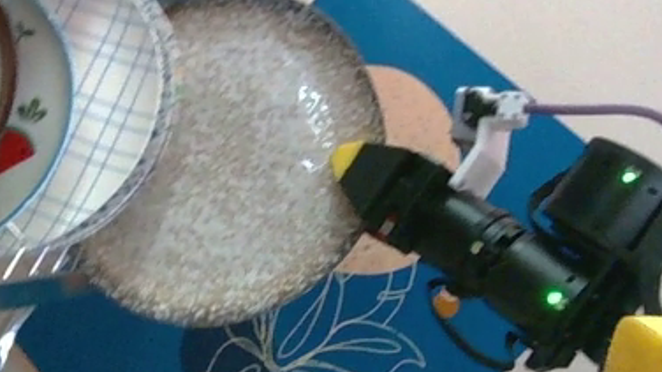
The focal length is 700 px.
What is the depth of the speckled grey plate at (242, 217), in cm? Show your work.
True size ≈ 26.8 cm
Edges: (193, 325), (299, 2)
Size in pixels = √((299 - 193)² + (325 - 2)²) = 340 px
Depth = focal length · true size / size in pixels = 700 · 26.8 / 340 = 55.2 cm
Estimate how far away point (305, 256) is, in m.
0.523
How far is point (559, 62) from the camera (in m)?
0.735
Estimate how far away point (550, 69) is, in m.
0.736
